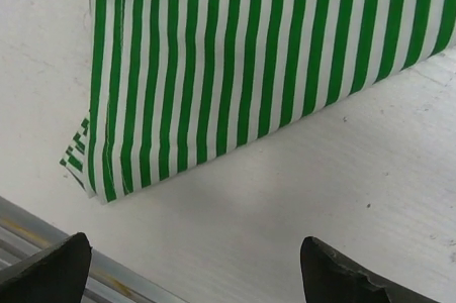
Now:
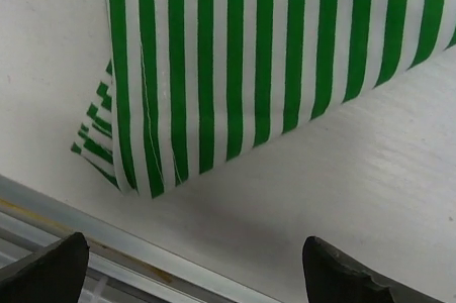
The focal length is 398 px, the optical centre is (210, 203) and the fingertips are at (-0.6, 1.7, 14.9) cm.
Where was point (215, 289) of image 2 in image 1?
out of view
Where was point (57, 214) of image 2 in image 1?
[48, 232]
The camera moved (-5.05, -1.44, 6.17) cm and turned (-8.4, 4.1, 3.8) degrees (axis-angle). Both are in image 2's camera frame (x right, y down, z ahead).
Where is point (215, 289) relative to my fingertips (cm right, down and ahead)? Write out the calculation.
Same point in image 1: out of view, so can't triangulate
Depth by eye ≈ 19.1 cm
Right of the camera = (x − centre x) × depth ÷ focal length = (215 − 210) × 19.1 ÷ 398 = 0.2 cm
Down from the camera = (y − centre y) × depth ÷ focal length = (289 − 203) × 19.1 ÷ 398 = 4.1 cm
From the fingertips = (right, down, depth) − fingertips = (0.2, 4.1, 19.1) − (-0.6, 1.7, 14.9) = (0.8, 2.4, 4.2) cm
Between the fingers? no
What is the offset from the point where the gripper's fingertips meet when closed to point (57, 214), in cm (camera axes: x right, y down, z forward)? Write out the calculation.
Same point in image 1: (48, 232)
Lens distortion: small
Corrected for the turn = (48, 232) rotated by (8.4, -4.1, -3.8) degrees = (15, 186)
Disparity in x = 15 − 57 = -42 px
Pixels from centre = 15 − 210 = -195 px
Depth = (focal length × move right − pixels from centre × move ahead) ÷ disparity = (398 × (-5.05) − (-195) × 6.17) ÷ (-42) = (-2009.9 − (-1203.15)) ÷ (-42) = -806.75 ÷ (-42) = 19.2 cm
Right of the camera = (x − centre x) × depth ÷ focal length = (57 − 210) × 19.2 ÷ 398 = -7.4 cm
Down from the camera = (y − centre y) × depth ÷ focal length = (214 − 203) × 19.2 ÷ 398 = 0.5 cm
From the fingertips = (right, down, depth) − fingertips = (-7.4, 0.5, 19.2) − (-0.6, 1.7, 14.9) = (-6.8, -1.2, 4.3) cm
Between the fingers? no
